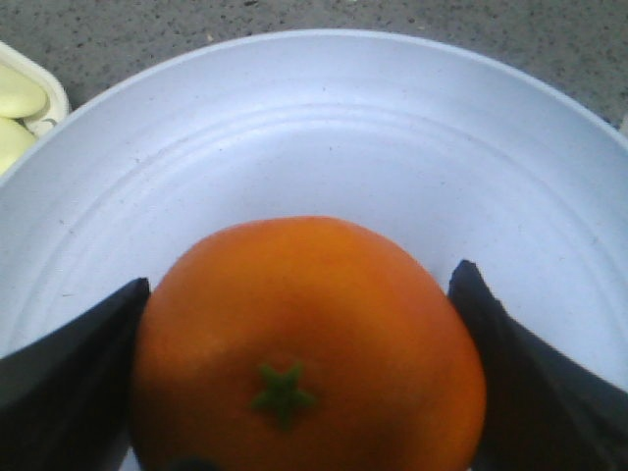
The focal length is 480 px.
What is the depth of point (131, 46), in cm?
21.8
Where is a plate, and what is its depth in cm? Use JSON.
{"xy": [417, 139], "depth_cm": 17.4}
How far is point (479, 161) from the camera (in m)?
0.168
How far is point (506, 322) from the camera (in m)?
0.089
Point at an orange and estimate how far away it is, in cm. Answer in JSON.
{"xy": [301, 347], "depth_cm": 8.0}
